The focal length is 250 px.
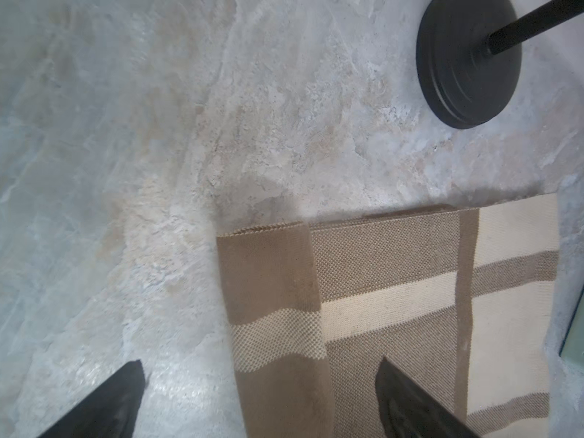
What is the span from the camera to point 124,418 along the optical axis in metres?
0.071

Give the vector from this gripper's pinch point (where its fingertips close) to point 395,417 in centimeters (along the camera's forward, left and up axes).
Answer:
(-1.1, -4.5, -0.7)

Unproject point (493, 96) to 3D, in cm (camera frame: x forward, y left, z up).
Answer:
(24.8, -17.8, 10.3)

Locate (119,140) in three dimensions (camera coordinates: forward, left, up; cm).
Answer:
(13.6, 10.3, 4.4)

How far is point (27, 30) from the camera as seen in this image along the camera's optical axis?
116 millimetres

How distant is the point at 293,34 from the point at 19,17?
15.8 cm

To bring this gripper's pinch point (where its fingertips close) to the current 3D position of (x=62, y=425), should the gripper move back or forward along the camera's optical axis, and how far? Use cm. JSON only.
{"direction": "back", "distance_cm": 3.9}

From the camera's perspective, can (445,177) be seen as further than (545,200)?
No

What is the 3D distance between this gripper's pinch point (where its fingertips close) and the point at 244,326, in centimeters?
6.3

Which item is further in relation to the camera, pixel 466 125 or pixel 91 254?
pixel 466 125

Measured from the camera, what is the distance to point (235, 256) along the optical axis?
0.151 meters

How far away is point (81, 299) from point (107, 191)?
0.205ft

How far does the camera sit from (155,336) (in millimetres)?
149

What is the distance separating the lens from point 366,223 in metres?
0.212

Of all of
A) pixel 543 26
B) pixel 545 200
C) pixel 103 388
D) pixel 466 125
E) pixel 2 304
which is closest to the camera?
pixel 103 388

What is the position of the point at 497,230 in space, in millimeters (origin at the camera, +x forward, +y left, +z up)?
(284, -212, -12)

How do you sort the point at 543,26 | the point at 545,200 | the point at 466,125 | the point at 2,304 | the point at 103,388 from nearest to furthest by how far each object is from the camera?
the point at 103,388 → the point at 2,304 → the point at 543,26 → the point at 466,125 → the point at 545,200

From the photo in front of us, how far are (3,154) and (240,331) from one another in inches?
6.32

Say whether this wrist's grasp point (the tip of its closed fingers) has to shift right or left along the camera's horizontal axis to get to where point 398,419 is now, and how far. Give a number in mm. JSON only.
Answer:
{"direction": "right", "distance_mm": 45}

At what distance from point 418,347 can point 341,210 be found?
0.151 m

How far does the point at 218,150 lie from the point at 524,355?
1.363 feet

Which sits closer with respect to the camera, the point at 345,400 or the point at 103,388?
the point at 103,388

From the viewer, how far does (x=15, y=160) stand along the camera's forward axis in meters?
0.116

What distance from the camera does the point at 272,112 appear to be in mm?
176

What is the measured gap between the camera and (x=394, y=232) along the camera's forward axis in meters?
0.225

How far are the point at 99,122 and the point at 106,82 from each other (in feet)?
0.072

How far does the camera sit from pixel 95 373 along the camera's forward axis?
0.135 metres
